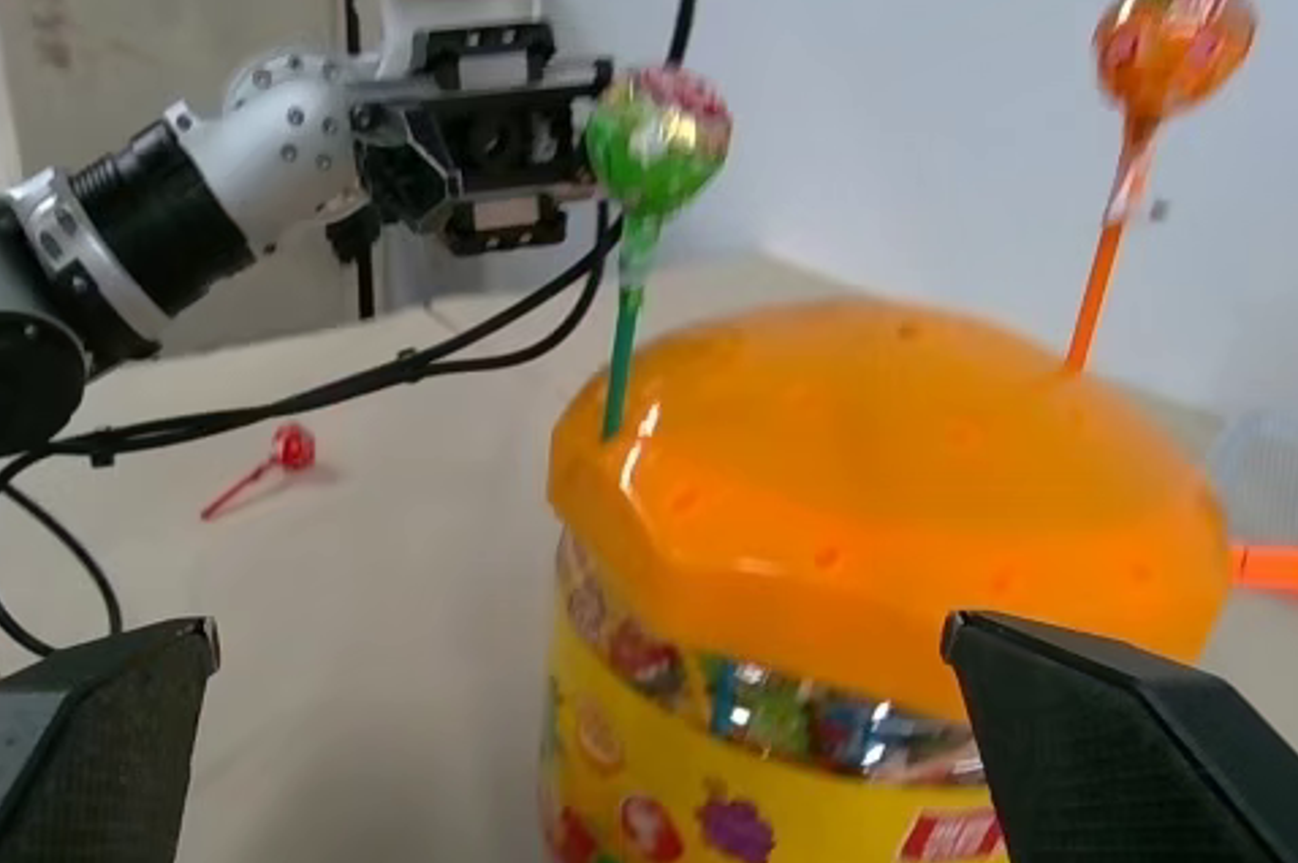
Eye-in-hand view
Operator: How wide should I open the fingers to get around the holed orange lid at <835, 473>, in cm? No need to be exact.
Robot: 14 cm
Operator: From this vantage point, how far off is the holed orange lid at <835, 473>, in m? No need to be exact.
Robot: 0.20 m
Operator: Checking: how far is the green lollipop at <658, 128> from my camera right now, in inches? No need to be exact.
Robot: 7 in
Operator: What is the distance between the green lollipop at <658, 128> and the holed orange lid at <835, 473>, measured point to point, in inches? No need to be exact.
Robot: 3 in
